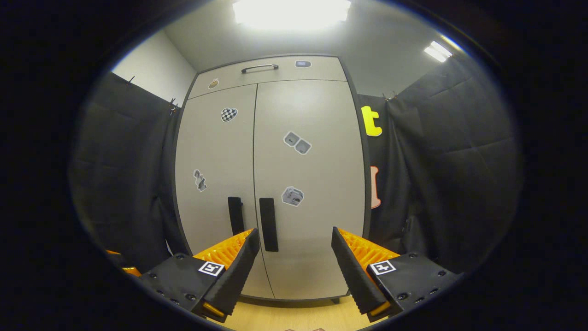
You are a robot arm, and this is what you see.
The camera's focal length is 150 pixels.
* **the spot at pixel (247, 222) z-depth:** 301 mm.
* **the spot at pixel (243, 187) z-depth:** 311 mm.
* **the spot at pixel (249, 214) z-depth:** 303 mm.
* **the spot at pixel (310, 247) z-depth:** 288 mm.
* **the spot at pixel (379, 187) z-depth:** 839 mm.
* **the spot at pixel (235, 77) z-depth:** 359 mm.
